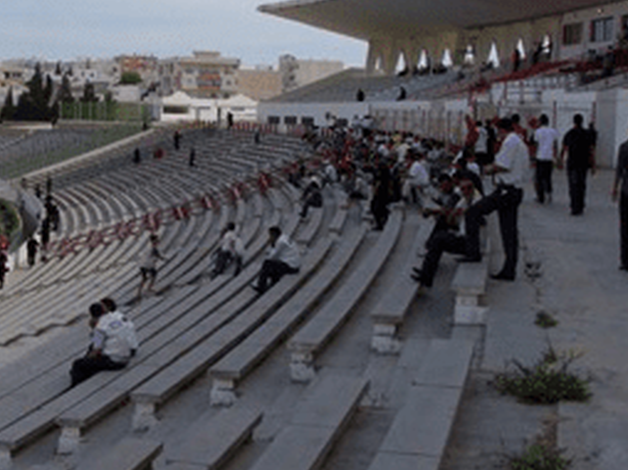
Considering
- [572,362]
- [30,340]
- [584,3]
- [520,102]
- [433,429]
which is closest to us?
[433,429]

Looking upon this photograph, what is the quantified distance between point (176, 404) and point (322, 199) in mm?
14378

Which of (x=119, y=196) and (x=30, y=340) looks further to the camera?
(x=119, y=196)

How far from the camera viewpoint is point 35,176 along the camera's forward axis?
55731 millimetres

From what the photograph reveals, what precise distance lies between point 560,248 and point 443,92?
42952 millimetres

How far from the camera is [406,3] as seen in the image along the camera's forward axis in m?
60.4

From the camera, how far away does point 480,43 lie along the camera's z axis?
65822 mm

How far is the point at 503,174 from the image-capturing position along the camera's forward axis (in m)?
10.8

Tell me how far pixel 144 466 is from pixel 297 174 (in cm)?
2151

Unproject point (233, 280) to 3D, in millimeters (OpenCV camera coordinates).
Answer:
(-1217, 680, 16216)

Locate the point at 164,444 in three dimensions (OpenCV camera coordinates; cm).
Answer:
(-88, 122, 632)

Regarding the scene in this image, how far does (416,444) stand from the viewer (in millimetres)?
5461

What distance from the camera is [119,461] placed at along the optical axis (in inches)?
223

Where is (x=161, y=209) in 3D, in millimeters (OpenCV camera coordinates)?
(-4984, -854, 35007)

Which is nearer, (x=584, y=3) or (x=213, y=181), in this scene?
(x=213, y=181)

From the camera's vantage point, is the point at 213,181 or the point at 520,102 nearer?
the point at 520,102

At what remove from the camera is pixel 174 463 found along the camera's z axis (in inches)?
217

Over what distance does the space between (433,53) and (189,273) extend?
55.9 metres

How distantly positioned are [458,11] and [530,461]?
5616 centimetres

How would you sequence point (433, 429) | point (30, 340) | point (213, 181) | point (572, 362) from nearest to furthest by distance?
point (433, 429) → point (572, 362) → point (30, 340) → point (213, 181)

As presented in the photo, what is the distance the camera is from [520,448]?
5767 mm

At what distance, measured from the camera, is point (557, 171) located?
79.0 feet

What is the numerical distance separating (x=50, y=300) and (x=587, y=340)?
54.3ft
